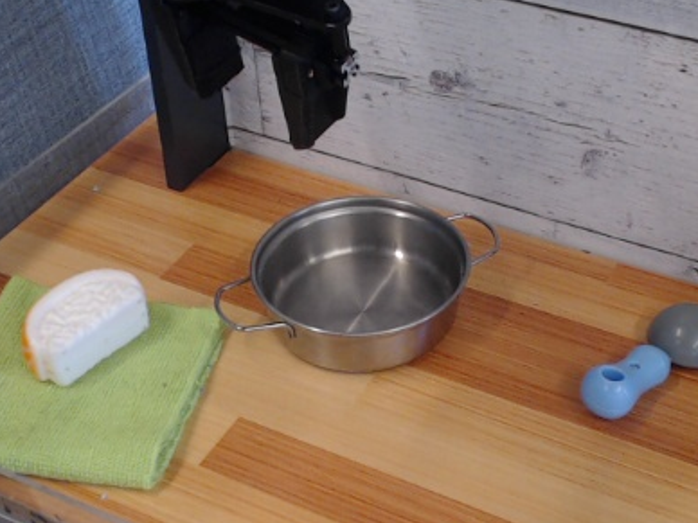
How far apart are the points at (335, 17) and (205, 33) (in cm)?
8.3
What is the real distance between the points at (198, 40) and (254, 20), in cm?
3.8
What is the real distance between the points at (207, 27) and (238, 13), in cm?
3.3
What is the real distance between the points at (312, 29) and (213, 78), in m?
0.088
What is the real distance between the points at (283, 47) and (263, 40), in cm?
1.0
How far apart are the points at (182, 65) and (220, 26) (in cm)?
3.1
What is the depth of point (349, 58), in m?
0.402
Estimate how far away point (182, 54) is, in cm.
44.3
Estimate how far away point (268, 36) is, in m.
0.412
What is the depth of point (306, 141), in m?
0.435
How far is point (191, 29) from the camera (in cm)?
43.7
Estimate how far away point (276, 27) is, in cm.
41.3
